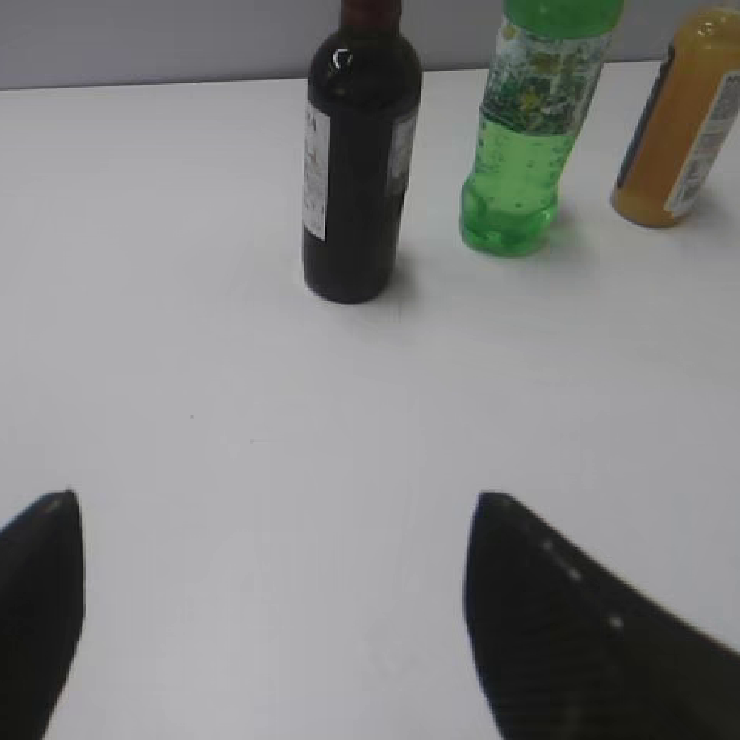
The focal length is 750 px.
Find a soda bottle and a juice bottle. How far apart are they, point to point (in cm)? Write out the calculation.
Soda bottle: pixel (524, 139), depth ≈ 44.1 cm
Juice bottle: pixel (679, 130), depth ≈ 46.1 cm
Gap across the image ≈ 10.0 cm
Depth gap = 46.1 − 44.1 = 2.0 cm
Total distance = √(gap across the image² + depth gap²) = √(10.0² + 2.0²) = 10.2 cm
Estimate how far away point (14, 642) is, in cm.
9.3
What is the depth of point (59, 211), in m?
0.531
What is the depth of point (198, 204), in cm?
53.7
